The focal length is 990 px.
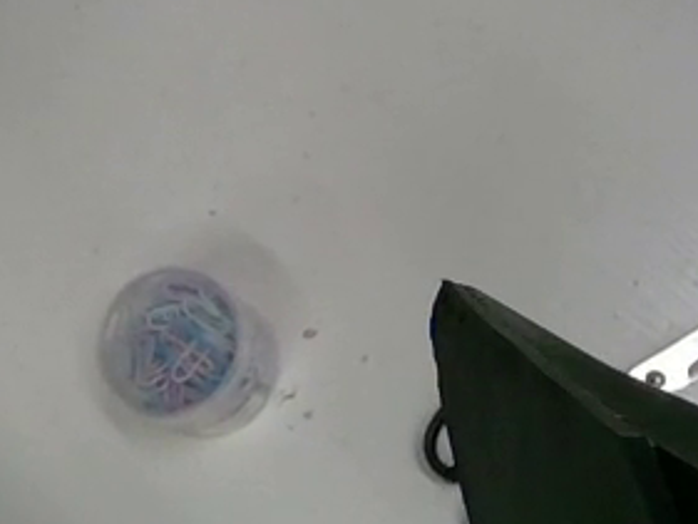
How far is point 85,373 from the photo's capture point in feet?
1.382

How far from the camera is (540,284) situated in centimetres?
40.0

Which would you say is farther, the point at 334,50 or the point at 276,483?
the point at 334,50

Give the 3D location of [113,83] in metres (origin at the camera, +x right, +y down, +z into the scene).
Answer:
(-0.113, -0.086, 0.459)

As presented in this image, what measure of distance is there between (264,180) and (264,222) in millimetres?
19

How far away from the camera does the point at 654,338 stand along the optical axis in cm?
38.8

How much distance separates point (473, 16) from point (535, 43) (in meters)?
0.030

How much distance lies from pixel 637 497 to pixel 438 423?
11.77 inches

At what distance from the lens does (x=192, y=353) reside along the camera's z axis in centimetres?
37.2

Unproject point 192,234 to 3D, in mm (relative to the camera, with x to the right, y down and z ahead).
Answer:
(-69, -12, 431)

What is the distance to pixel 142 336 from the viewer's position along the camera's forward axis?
0.378 meters

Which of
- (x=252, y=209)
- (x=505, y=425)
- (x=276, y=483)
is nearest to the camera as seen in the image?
(x=505, y=425)

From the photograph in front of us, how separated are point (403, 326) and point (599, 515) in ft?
1.012

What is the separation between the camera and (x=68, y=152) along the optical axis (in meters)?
0.452

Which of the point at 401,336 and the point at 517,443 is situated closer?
the point at 517,443

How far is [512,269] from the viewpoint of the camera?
1.324 ft

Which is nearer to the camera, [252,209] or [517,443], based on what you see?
[517,443]

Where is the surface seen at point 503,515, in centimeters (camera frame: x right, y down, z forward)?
(1.8, 3.0, 12.5)

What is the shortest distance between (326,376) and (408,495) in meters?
0.055

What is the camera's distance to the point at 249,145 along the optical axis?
17.21 inches

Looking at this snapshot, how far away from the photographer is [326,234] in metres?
0.420

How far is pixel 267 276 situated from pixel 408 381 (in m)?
0.073

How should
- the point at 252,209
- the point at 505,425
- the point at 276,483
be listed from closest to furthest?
the point at 505,425, the point at 276,483, the point at 252,209
